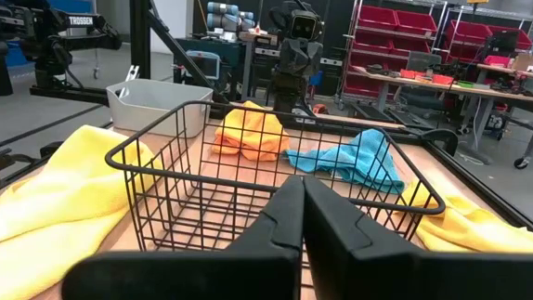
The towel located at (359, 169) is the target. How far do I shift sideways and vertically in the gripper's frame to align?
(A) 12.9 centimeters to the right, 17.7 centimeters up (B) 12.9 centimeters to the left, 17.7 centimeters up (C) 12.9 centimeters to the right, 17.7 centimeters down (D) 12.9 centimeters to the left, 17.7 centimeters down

(C)

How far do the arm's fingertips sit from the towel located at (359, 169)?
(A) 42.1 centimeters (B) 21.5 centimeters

(A)

